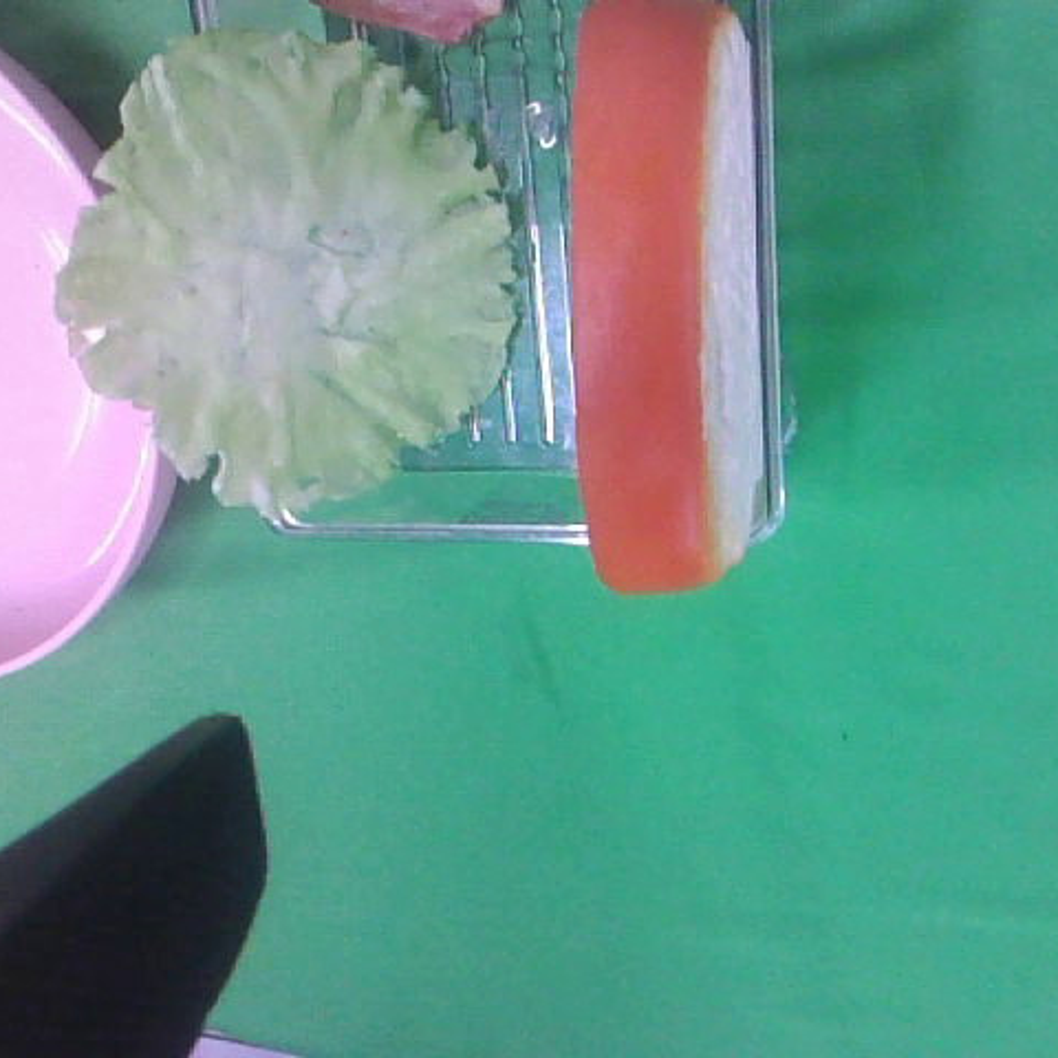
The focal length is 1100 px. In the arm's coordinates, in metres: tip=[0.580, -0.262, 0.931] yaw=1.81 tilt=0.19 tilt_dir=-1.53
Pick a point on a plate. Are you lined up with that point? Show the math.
Plate: pixel (67, 483)
Spot straight below the gripper: (725, 559)
Gap right in the picture ≈ -0.220 m
Gap up in the picture ≈ -0.044 m (measured parallel to the ground, though from here the point appears above the landing spot)
Picture right, in the arm's axes = (cos(yaw), sin(yaw)) = (cos(1.81), sin(1.81)) = (-0.237, 0.972)
Picture up, in the arm's axes = (-sin(yaw), cos(yaw)) = (-0.972, -0.237)
Move = gap right * picture right + gap up * picture up = -0.220 * (-0.237, 0.972) + (-0.044) * (-0.972, -0.237) = (0.095, -0.203) m
New position = tip + move = (0.580, -0.262) + (0.095, -0.203) = (0.675, -0.465) m
Length of the move = sqrt(0.095^2 + (-0.203)^2) = 0.224 m
Lined up (within 0.02 m)? 0.224 >= 0.02, so no
